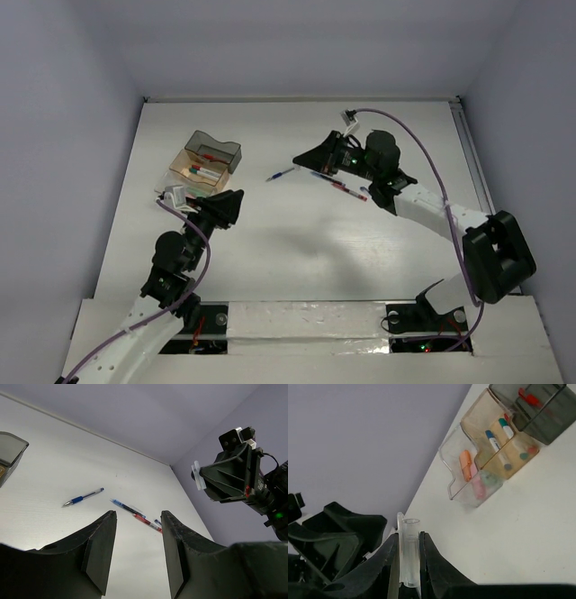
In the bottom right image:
How far does point (517, 438) lie from the point of view of this shot? Answer: Roughly 38.5 cm
How far does point (517, 555) lie from the point of view of this shot? Answer: Roughly 37.8 cm
How far does point (464, 498) lie from the point of view of this shot? Answer: Roughly 46.6 cm
